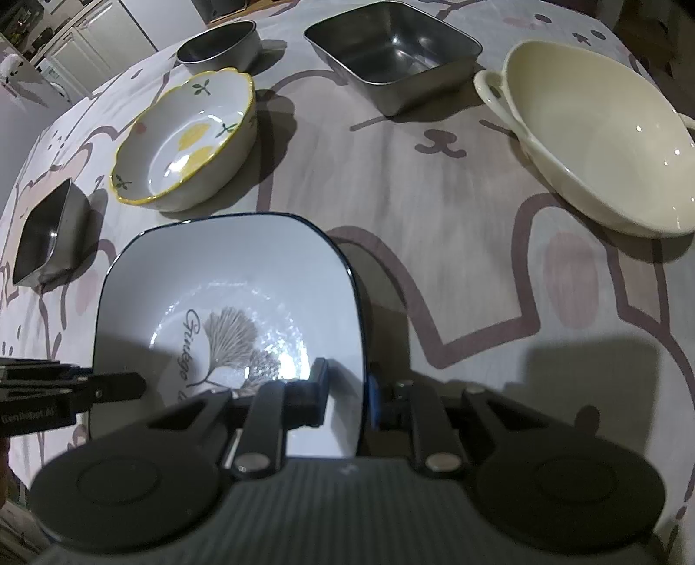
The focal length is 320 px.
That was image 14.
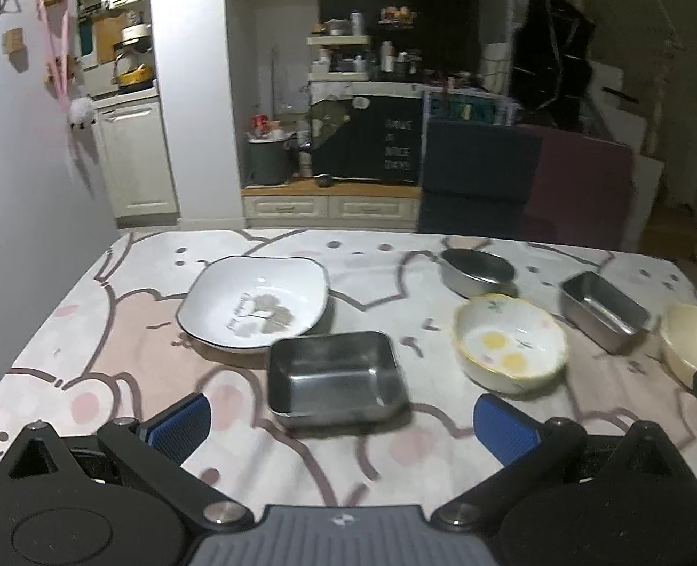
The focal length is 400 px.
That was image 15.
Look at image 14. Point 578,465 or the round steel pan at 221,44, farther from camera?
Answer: round steel pan at 221,44
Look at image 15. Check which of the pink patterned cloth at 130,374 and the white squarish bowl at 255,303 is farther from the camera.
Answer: white squarish bowl
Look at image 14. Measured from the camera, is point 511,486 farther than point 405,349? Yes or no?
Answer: No.
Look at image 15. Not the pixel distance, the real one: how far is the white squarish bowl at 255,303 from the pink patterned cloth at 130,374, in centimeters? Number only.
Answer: 20.2
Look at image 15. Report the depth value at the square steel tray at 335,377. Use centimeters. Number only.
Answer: 44.5
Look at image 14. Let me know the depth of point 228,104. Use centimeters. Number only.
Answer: 22.0
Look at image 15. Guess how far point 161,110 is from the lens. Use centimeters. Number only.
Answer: 195.7
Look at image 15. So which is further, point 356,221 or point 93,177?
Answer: point 356,221
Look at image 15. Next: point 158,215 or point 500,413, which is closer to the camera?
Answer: point 500,413
